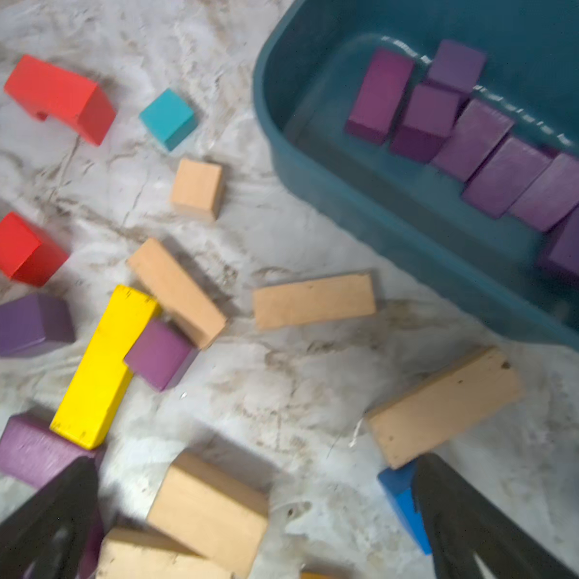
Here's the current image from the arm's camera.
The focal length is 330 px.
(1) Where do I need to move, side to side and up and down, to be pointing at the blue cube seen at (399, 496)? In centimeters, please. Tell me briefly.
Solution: Shift it 7.2 cm right and 7.6 cm down.
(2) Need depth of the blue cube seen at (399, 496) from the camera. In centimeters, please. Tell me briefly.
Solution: That's 16.7 cm.
